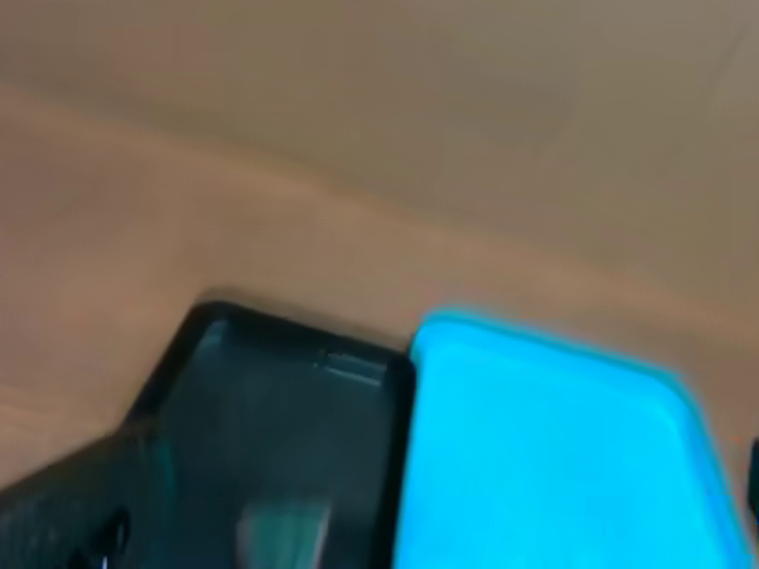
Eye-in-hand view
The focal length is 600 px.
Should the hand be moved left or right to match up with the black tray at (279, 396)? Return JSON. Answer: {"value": "left"}
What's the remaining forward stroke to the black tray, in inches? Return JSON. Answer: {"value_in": 11.5}
